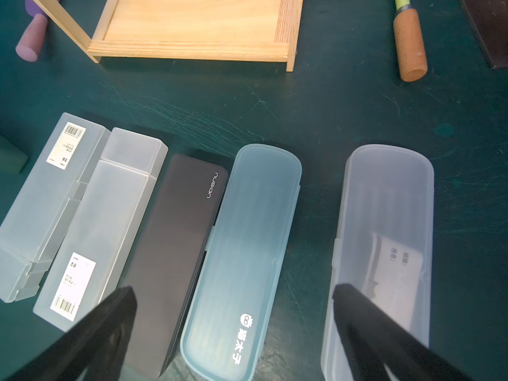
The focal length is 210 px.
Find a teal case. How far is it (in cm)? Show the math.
Pixel: (228, 315)
Edges: (206, 253), (280, 273)
Size in pixels = sqrt((280 - 206)^2 + (273 - 253)^2) = 77 px
Actual size ≈ 7.6 cm
Depth = focal length * actual size / size in pixels = 210 * 7.6 / 77 = 20.7 cm
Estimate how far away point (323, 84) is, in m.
0.269
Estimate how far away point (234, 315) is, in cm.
20.4
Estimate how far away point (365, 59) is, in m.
0.269
